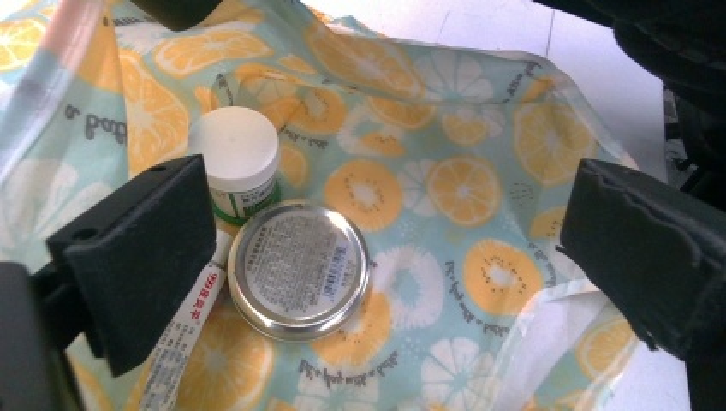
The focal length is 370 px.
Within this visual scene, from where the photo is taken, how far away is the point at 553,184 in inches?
8.12

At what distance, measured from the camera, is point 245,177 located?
0.564 ft

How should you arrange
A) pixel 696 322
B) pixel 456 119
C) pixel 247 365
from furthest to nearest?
pixel 456 119
pixel 247 365
pixel 696 322

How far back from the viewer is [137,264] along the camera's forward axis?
66mm

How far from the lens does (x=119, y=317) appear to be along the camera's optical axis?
6.2 centimetres

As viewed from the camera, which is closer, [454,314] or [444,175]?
[454,314]

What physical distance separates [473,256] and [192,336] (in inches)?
6.17

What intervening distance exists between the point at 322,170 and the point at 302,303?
0.090 m

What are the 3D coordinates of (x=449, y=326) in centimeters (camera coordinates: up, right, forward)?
(-6.6, 4.7, 20.3)

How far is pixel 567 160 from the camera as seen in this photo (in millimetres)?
195

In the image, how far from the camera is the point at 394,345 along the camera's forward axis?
19.3 centimetres

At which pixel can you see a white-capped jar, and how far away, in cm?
(233, 163), 17.2 cm

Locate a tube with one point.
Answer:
(184, 336)

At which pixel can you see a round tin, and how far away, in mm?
(300,268), 181 mm

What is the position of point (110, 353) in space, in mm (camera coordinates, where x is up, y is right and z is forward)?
(-25, -43, 63)

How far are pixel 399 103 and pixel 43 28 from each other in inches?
9.22

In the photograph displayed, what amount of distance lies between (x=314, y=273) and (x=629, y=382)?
18.2cm

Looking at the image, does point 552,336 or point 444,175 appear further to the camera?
point 444,175

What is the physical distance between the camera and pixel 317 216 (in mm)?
195

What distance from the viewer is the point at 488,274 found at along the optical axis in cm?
21.9
